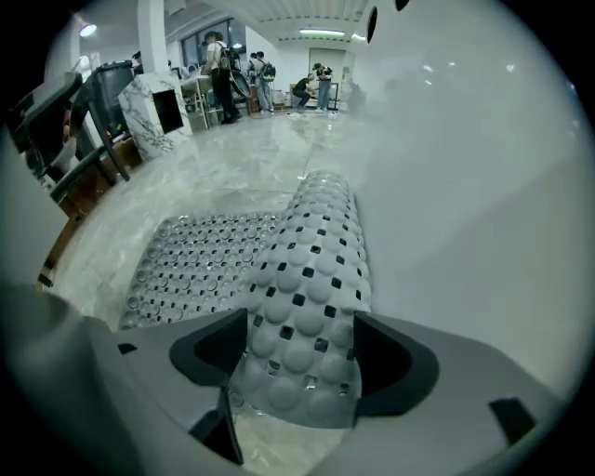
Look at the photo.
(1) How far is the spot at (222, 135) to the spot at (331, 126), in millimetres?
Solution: Approximately 1057 mm.
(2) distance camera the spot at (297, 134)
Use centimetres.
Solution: Approximately 87.7 cm.
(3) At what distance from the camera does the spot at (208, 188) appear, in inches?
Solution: Approximately 16.1 in.
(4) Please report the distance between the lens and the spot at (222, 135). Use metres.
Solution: Approximately 1.014 m.
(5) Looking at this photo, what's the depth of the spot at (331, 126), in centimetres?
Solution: Approximately 116.2 cm.
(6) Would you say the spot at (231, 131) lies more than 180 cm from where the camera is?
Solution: No.
